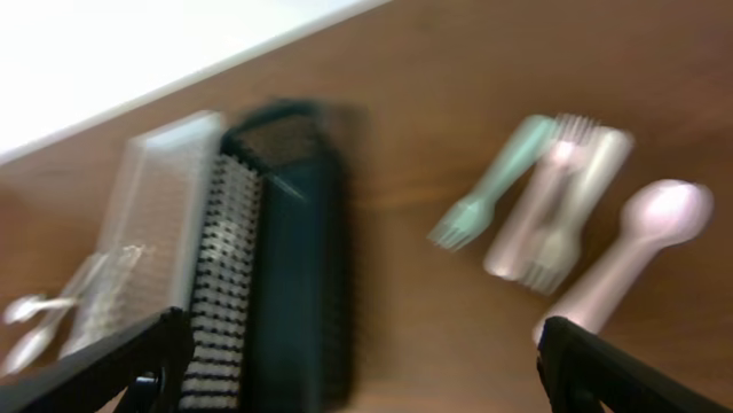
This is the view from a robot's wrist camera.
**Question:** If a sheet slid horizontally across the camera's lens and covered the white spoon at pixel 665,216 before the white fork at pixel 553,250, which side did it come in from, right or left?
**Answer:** right

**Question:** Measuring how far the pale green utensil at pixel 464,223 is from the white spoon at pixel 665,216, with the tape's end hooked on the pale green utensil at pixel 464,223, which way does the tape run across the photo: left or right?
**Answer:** right

